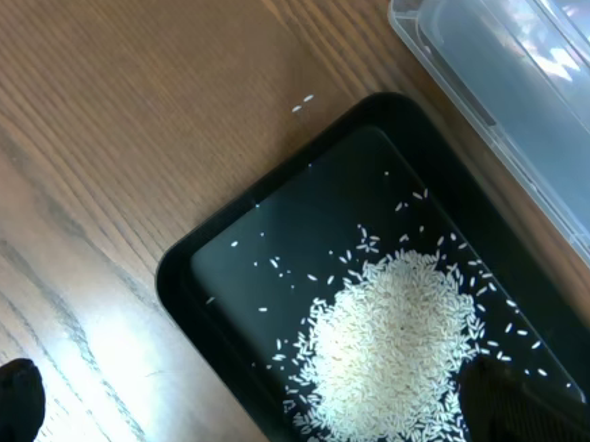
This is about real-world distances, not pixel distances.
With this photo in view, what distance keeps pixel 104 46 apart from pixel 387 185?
0.207m

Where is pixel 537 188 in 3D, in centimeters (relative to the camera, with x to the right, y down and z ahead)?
(16.1, -2.2, 31.2)

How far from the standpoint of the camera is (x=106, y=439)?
269 mm

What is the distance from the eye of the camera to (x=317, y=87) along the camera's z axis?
29.5 cm

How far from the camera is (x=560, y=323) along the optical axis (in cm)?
30.7

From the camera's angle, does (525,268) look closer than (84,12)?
No

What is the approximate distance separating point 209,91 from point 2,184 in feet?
0.482

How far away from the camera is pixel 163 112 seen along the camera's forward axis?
0.918ft

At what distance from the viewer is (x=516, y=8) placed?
0.309 meters

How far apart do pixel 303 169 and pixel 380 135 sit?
2.20 inches

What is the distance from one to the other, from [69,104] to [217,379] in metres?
0.203

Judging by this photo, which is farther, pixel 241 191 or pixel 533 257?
pixel 533 257

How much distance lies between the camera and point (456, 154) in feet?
1.001

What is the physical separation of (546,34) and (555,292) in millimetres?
172

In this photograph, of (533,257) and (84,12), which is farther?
(533,257)

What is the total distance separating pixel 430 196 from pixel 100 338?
0.235 meters

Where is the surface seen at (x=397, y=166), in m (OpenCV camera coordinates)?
(0.066, -0.036, 0.298)

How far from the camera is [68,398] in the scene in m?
0.266

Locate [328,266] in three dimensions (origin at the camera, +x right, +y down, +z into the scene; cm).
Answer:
(2.1, 3.0, 28.9)

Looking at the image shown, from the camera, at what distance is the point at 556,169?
0.313 metres

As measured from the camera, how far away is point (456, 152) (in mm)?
306
